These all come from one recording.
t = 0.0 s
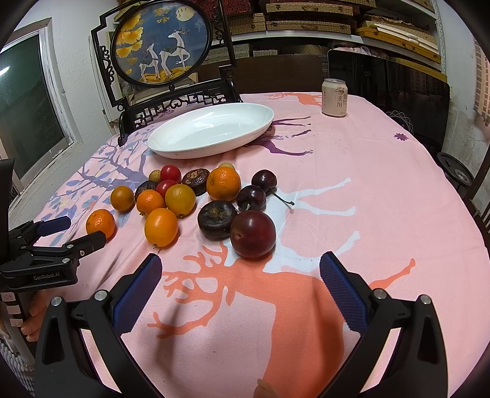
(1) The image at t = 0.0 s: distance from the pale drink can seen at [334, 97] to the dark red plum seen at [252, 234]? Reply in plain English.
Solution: approx 15.5 inches
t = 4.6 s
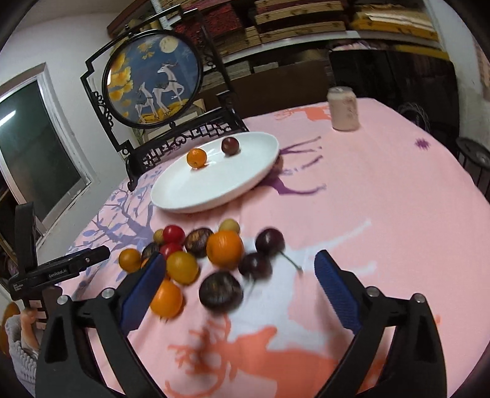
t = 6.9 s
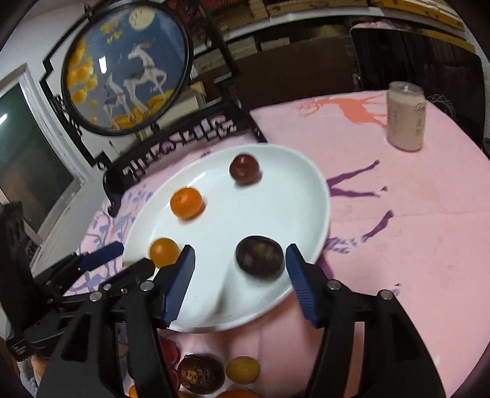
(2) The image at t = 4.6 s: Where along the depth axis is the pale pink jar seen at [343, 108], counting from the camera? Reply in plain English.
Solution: 12.6 inches or so.
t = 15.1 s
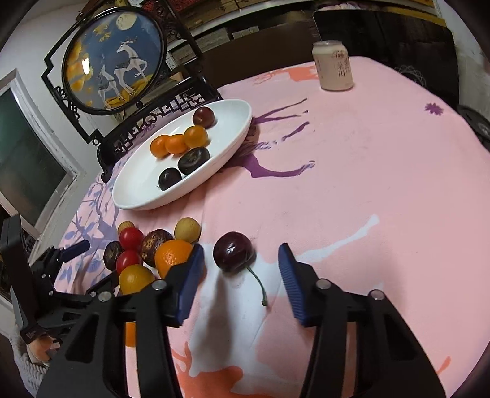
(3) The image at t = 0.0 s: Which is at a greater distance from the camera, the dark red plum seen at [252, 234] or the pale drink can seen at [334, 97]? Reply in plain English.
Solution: Probably the pale drink can.
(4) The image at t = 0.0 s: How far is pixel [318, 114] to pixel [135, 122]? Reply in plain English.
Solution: Looks like 21.4 inches.
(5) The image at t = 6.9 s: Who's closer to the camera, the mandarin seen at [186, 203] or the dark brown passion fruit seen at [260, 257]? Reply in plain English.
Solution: The dark brown passion fruit, it seems.
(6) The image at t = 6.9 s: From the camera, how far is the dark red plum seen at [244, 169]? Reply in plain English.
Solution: About 9.4 inches from the camera.
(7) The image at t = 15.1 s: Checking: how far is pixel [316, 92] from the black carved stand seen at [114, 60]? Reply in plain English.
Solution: Around 18.7 inches, point to point.
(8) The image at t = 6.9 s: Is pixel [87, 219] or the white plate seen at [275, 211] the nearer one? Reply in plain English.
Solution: It's the white plate seen at [275, 211].
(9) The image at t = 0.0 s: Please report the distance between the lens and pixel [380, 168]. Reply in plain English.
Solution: 8.9 inches from the camera.
